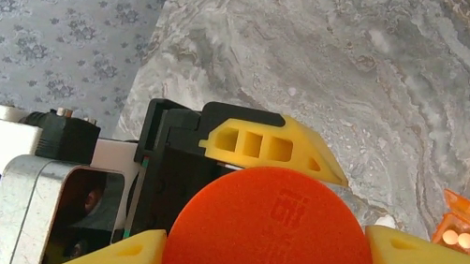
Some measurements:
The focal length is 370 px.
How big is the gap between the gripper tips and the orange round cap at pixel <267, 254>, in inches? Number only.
0.6

